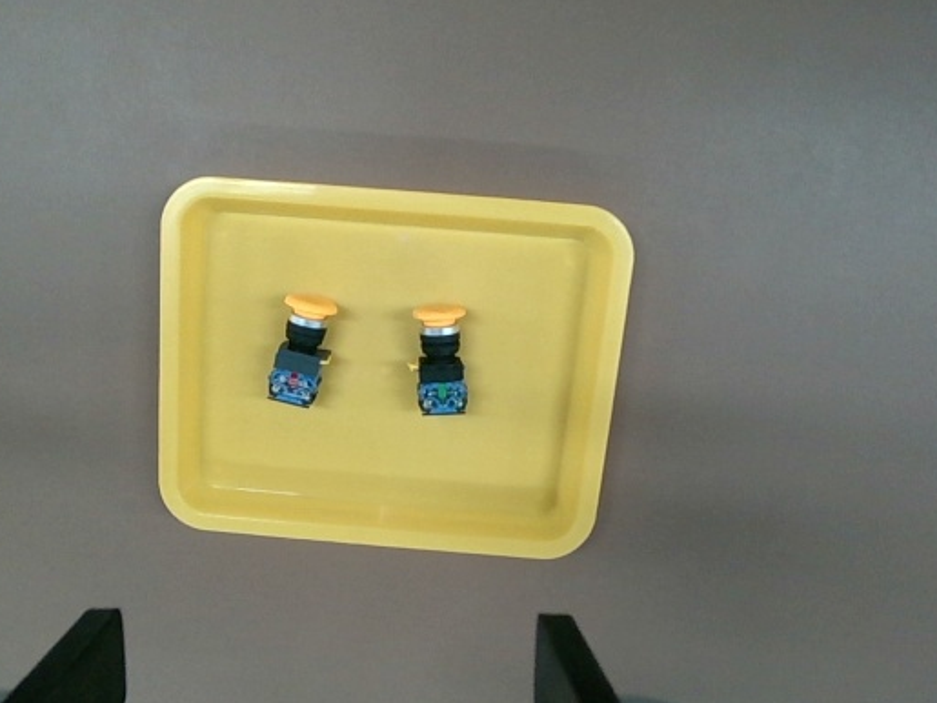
How far should the fingers shift up or down, in the wrist frame, to be in line with the orange-yellow round-capped button seen at x=310, y=306? Up by 0.068 metres
Is the yellow tray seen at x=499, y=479 within a radius of 0.25 metres around the gripper fingertips? No
Should the TCP slide left or right to align with the orange-yellow round-capped button seen at x=310, y=306? Left
What's the range from the camera to the orange-yellow round-capped button seen at x=310, y=306? About 0.509 metres
